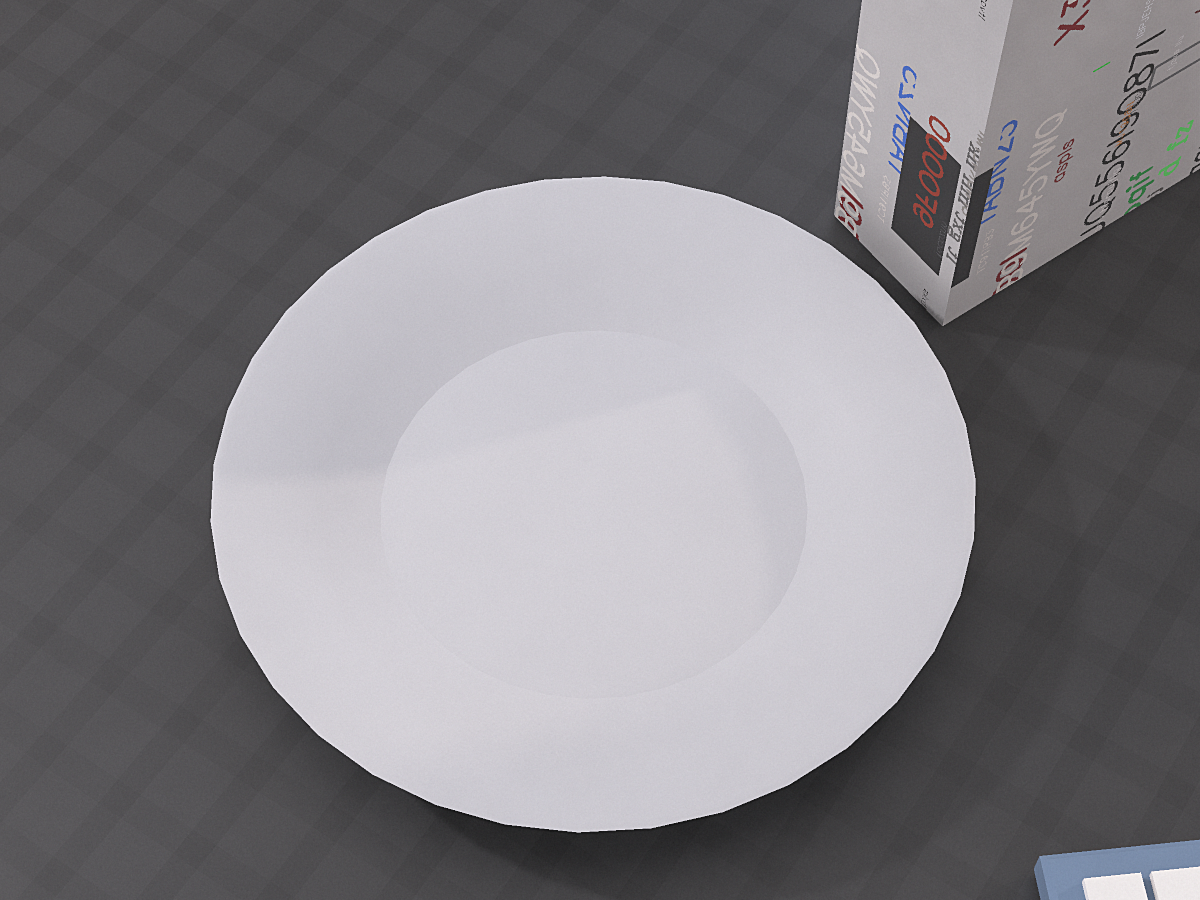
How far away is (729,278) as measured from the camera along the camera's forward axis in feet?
2.251

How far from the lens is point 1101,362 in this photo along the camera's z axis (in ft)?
2.240

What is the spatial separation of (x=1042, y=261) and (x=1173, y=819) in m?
0.200

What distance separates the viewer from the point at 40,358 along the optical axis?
2.262 feet

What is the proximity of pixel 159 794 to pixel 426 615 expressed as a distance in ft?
0.311

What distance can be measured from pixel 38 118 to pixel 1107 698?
0.424m

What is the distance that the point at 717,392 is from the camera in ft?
2.210

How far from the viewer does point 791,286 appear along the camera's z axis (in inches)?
26.78

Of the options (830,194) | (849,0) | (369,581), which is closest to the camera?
(369,581)

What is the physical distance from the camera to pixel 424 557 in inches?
25.29

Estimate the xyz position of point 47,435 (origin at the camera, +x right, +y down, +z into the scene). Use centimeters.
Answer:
(-18.0, -0.5, 67.3)

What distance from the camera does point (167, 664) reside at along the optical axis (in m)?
0.628

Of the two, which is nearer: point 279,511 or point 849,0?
point 279,511

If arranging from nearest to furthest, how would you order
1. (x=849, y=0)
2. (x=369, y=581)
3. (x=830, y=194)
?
(x=369, y=581)
(x=830, y=194)
(x=849, y=0)

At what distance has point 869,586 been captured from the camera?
62.5 cm

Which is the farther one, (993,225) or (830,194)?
(830,194)

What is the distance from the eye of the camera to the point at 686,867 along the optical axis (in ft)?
1.941

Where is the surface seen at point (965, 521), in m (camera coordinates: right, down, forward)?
(0.110, 0.022, 0.624)

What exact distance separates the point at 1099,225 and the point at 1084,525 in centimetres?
11.8

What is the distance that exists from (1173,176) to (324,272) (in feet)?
0.968

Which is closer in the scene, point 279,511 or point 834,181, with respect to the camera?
point 279,511

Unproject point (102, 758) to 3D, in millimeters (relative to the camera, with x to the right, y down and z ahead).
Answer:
(-147, 91, 612)

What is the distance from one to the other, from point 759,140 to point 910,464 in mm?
153
